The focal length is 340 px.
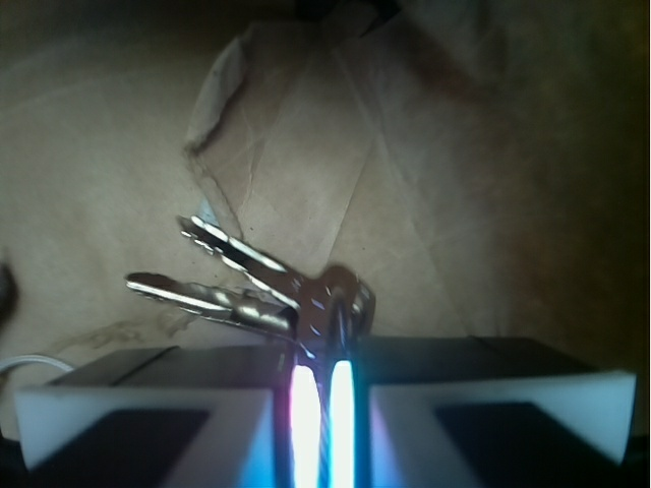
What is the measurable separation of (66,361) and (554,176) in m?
0.126

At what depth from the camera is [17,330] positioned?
73 mm

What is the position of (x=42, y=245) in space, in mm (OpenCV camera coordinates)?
(-65, -1, 77)

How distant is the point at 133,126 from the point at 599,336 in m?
0.131

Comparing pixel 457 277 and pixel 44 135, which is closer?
pixel 44 135

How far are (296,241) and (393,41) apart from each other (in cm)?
6.0

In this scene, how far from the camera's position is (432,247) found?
4.03 inches

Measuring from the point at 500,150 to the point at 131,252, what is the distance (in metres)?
0.100

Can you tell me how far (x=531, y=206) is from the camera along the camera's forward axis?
86 millimetres

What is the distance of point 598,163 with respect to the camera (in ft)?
0.226

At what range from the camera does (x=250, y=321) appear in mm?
90

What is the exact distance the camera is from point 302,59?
0.094m

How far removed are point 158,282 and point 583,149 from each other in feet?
0.344

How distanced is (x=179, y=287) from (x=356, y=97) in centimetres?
7.4

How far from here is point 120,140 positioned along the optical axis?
0.084 metres

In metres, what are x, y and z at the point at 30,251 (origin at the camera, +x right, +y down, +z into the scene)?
(-0.067, 0.001, 0.076)

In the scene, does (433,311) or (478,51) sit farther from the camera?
(433,311)

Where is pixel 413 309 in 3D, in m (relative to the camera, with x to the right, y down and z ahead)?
(0.031, 0.018, 0.100)

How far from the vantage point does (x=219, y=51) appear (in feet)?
0.303

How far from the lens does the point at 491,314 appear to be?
0.101 m
